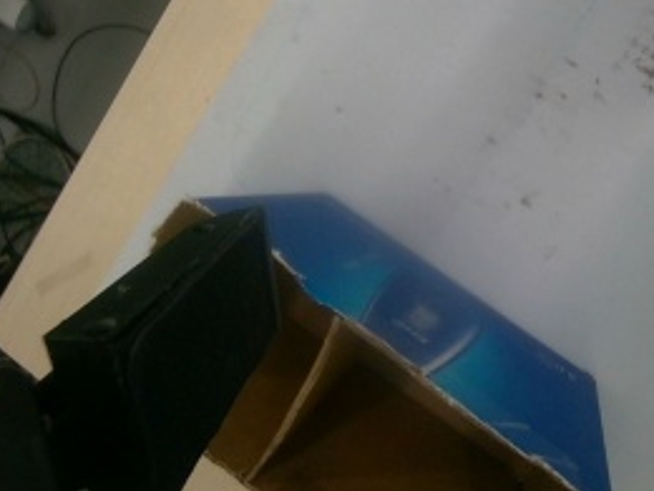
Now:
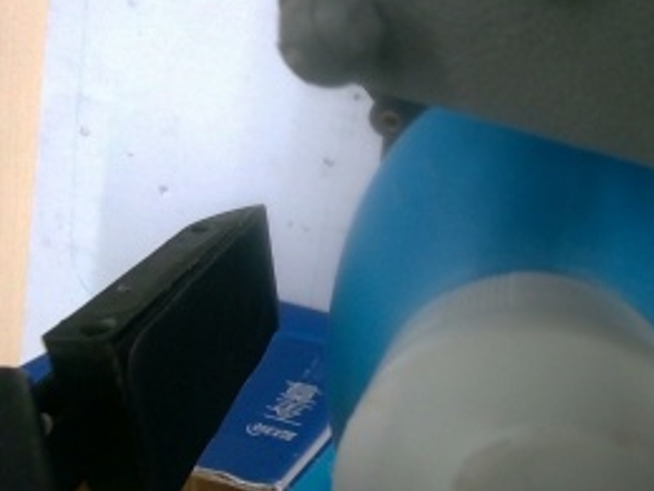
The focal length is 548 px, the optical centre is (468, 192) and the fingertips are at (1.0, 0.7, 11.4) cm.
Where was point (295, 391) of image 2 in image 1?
[422, 312]
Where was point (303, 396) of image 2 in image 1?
[428, 318]
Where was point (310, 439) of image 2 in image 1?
[438, 351]
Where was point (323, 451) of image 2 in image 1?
[451, 363]
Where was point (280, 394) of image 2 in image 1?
[412, 310]
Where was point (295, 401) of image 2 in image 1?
[424, 319]
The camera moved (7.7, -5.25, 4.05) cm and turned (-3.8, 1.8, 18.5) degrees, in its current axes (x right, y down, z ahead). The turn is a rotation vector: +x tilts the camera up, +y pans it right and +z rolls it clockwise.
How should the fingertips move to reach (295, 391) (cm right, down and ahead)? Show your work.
Match in image 1: (422, 312)
Lens distortion: small
Without the rotation = (422, 312) rotated by (3.8, -1.8, -18.5) degrees = (440, 286)
Shift in x = 440 - 295 = 145 px
Pixels from centre = 440 - 468 = -28 px
Depth = (focal length · move right - pixels from centre · move ahead) / shift = (548 · 7.7 - (-28) · 4.05) / 145 = (4219.6 - (-113.4)) / 145 = 4333 / 145 = 29.9 cm
Right of the camera = (x - centre x) · depth / focal length = (295 - 468) · 29.9 / 548 = -9.4 cm
Down from the camera = (y - centre y) · depth / focal length = (391 - 192) · 29.9 / 548 = 10.9 cm
Offset = (right, down, depth) - fingertips = (-9.4, 10.9, 29.9) - (1.0, 0.7, 11.4) = (-10.4, 10.2, 18.5) cm
Between the fingers? no
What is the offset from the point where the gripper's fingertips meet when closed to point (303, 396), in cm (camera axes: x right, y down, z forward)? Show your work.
Match in image 1: (428, 318)
Lens distortion: small
Without the rotation = (428, 318) rotated by (3.8, -1.8, -18.5) degrees = (447, 290)
Shift in x = 447 - 303 = 144 px
Pixels from centre = 447 - 468 = -21 px
Depth = (focal length · move right - pixels from centre · move ahead) / shift = (548 · 7.7 - (-21) · 4.05) / 144 = (4219.6 - (-85.05)) / 144 = 4304.65 / 144 = 29.9 cm
Right of the camera = (x - centre x) · depth / focal length = (303 - 468) · 29.9 / 548 = -9.0 cm
Down from the camera = (y - centre y) · depth / focal length = (396 - 192) · 29.9 / 548 = 11.1 cm
Offset = (right, down, depth) - fingertips = (-9.0, 11.1, 29.9) - (1.0, 0.7, 11.4) = (-10.0, 10.4, 18.5) cm
Between the fingers? no
